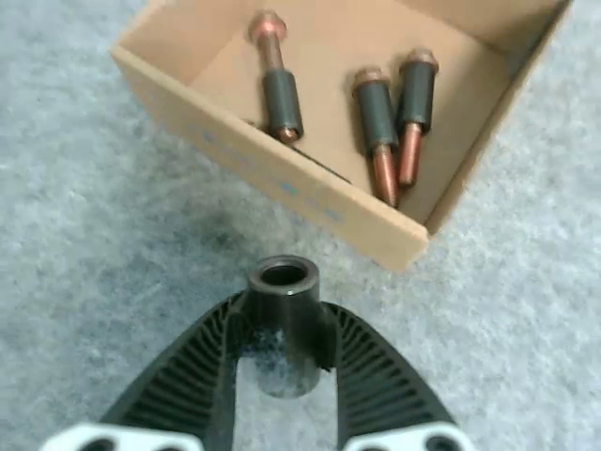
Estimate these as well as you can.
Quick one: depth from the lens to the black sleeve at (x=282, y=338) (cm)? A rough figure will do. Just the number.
11
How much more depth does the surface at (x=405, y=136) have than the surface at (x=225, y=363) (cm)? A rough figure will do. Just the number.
11
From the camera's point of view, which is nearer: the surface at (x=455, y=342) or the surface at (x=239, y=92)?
surface at (x=455, y=342)
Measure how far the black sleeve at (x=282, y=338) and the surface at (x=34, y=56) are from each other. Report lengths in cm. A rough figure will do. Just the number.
24
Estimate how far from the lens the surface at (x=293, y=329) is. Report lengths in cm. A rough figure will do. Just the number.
11
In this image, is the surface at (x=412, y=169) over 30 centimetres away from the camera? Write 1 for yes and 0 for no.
0
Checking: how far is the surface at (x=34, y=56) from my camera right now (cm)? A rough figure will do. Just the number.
24
